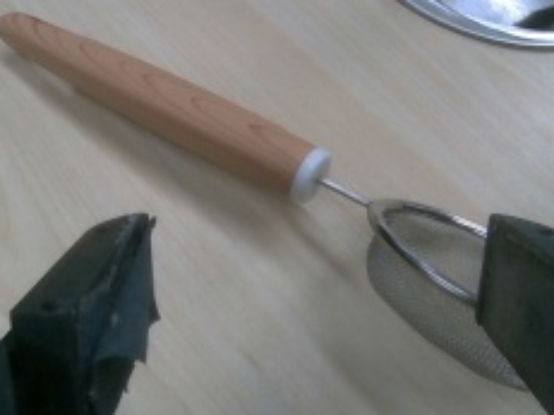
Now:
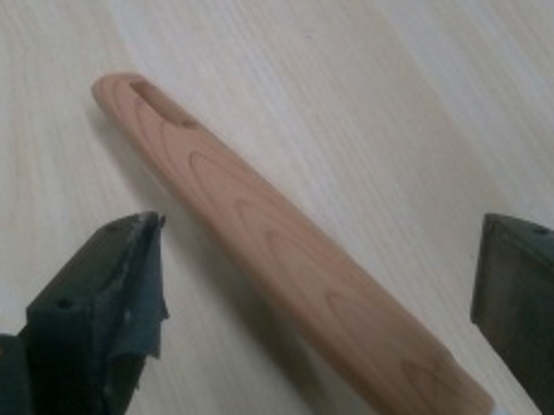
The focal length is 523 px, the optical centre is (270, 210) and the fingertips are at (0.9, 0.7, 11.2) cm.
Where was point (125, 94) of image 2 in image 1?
[23, 20]
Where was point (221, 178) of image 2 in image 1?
[107, 53]
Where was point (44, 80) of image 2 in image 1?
out of view
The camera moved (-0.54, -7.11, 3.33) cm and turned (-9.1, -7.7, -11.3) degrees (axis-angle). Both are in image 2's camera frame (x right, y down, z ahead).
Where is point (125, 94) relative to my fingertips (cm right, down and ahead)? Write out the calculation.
In image 1: (23, 20)
Lens distortion: small
Corrected for the turn = (23, 20) rotated by (9.1, 7.7, 11.3) degrees = (139, -109)
Shift in y = -109 - 94 = -203 px
Pixels from centre = -109 - 210 = -319 px
Depth = (focal length · move down - pixels from centre · move ahead) / shift = (523 · (-7.11) - (-319) · 3.33) / (-203) = (-3718.53 - (-1062.27)) / (-203) = -2656.26 / (-203) = 13.1 cm
Right of the camera = (x - centre x) · depth / focal length = (125 - 270) · 13.1 / 523 = -3.6 cm
Down from the camera = (y - centre y) · depth / focal length = (94 - 210) · 13.1 / 523 = -2.9 cm
Offset = (right, down, depth) - fingertips = (-3.6, -2.9, 13.1) - (0.9, 0.7, 11.2) = (-4.5, -3.6, 1.9) cm
Is that point where the fingertips would close? no
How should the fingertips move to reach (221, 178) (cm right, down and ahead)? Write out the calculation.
In image 1: (107, 53)
Lens distortion: small
Corrected for the turn = (107, 53) rotated by (9.1, 7.7, 11.3) degrees = (216, -60)
Shift in y = -60 - 178 = -238 px
Pixels from centre = -60 - 210 = -270 px
Depth = (focal length · move down - pixels from centre · move ahead) / shift = (523 · (-7.11) - (-270) · 3.33) / (-238) = (-3718.53 - (-899.1)) / (-238) = -2819.43 / (-238) = 11.8 cm
Right of the camera = (x - centre x) · depth / focal length = (221 - 270) · 11.8 / 523 = -1.1 cm
Down from the camera = (y - centre y) · depth / focal length = (178 - 210) · 11.8 / 523 = -0.7 cm
Offset = (right, down, depth) - fingertips = (-1.1, -0.7, 11.8) - (0.9, 0.7, 11.2) = (-2.0, -1.4, 0.6) cm
Is that point where the fingertips would close? maybe
